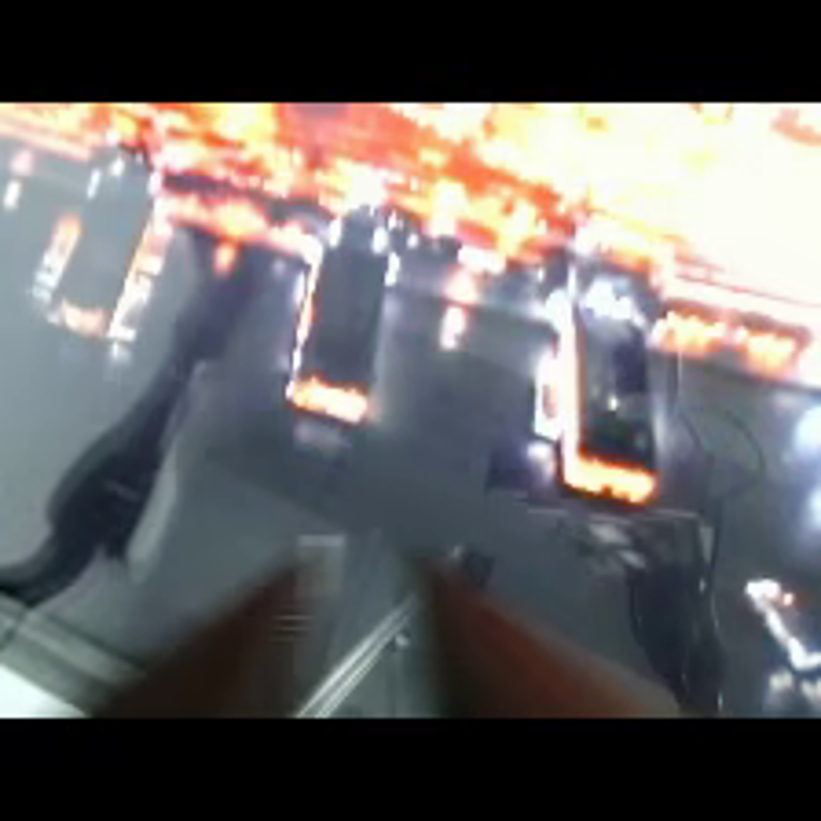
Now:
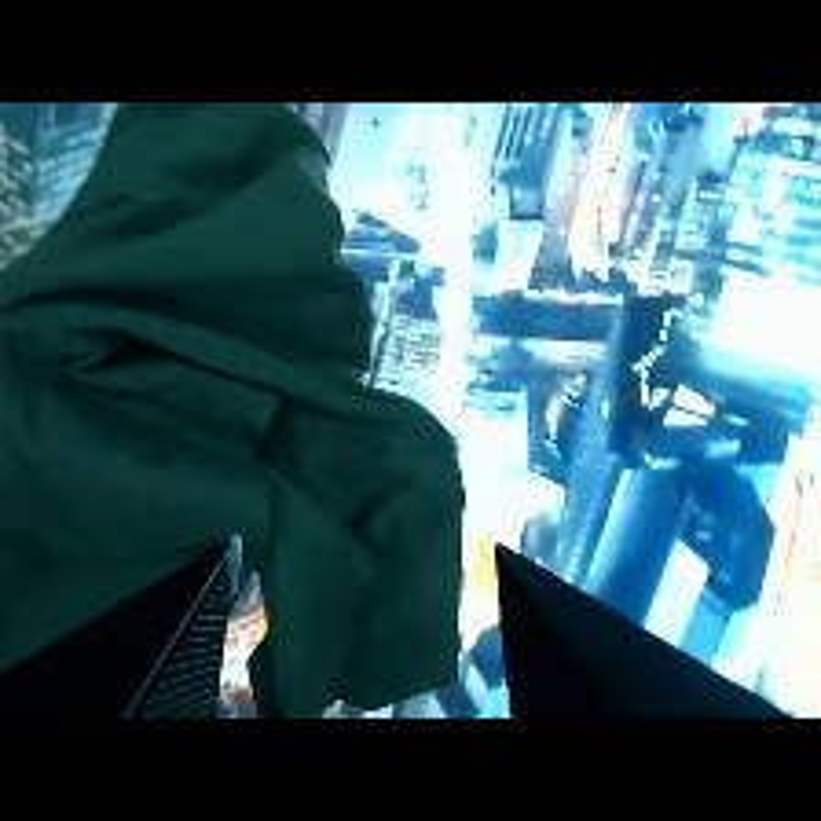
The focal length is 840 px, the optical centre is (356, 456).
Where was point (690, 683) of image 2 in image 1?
on the gripper
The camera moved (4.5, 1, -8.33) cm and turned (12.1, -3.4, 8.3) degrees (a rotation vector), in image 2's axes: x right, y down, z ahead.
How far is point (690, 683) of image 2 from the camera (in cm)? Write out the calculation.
Same point in image 1: it moves with the camera, so can't triangulate
Estimated depth ≈ 12.6 cm
